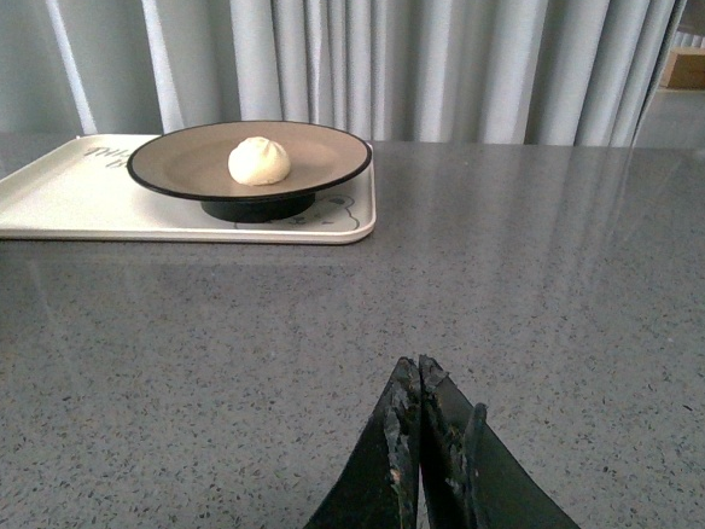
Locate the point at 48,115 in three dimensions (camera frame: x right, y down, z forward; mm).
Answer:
(-469, -231, 749)

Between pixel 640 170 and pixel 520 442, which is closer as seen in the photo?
pixel 520 442

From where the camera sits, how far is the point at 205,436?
0.242 m

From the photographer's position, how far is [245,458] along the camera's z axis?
0.759ft

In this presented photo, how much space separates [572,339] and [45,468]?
302 millimetres

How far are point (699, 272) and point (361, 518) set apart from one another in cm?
42.9

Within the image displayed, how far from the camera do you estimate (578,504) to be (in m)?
0.210

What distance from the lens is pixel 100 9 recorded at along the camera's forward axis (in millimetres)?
626

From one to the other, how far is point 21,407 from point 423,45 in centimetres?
59.5

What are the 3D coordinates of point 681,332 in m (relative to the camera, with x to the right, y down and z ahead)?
(0.221, 0.046, 0.314)

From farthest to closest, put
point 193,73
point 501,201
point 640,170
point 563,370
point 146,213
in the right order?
point 193,73, point 640,170, point 501,201, point 146,213, point 563,370

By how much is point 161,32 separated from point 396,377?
647mm

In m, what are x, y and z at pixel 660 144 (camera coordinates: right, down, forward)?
(0.455, -0.177, 0.689)

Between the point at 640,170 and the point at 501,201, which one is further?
the point at 640,170

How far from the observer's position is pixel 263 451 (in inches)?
9.24

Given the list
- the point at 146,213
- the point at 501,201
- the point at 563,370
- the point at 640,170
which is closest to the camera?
the point at 563,370

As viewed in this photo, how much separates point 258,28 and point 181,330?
44.2cm

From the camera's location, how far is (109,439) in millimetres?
242

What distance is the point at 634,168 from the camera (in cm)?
59.9

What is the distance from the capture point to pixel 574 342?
1.007 feet

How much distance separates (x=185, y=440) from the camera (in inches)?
9.49

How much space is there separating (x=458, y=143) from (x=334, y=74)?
0.654 feet

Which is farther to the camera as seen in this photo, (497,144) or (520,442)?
(497,144)
